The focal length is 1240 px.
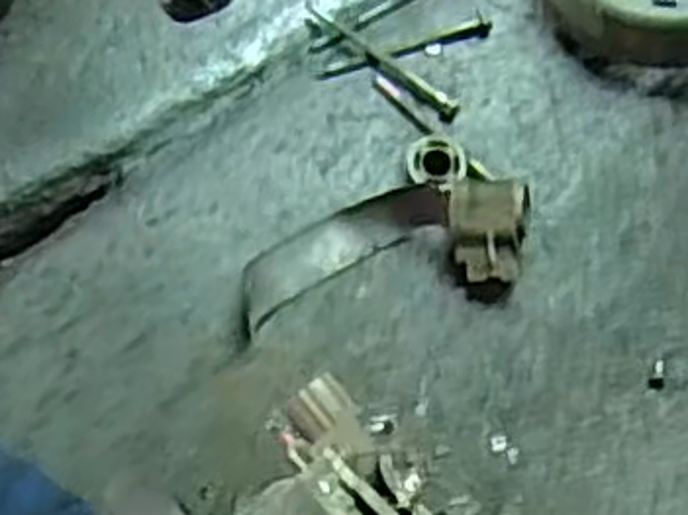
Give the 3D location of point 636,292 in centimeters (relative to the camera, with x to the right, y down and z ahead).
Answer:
(12.4, 1.5, 52.4)

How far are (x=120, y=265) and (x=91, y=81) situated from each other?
3.46 inches

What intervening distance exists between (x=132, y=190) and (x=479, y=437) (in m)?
0.181

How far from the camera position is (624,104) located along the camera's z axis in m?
0.551

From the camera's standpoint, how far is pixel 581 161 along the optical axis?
0.543 metres

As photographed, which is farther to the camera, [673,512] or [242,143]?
[242,143]

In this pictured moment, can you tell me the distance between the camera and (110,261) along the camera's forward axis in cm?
52.1

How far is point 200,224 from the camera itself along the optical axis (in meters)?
0.528

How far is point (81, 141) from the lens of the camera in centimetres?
54.3

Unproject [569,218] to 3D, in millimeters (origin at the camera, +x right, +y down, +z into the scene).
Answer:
(98, -17, 535)

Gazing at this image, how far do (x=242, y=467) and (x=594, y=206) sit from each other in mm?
187

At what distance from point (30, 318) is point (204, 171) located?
0.096 metres

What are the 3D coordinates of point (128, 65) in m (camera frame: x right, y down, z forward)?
(-0.096, -0.085, 0.547)

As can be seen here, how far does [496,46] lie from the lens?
0.559 metres

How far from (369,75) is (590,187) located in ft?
0.360

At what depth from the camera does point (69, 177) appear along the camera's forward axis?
1.764 ft

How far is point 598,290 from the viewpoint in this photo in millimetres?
525

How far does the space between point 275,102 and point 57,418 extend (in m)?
0.164

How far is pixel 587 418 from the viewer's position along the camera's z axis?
1.656 feet
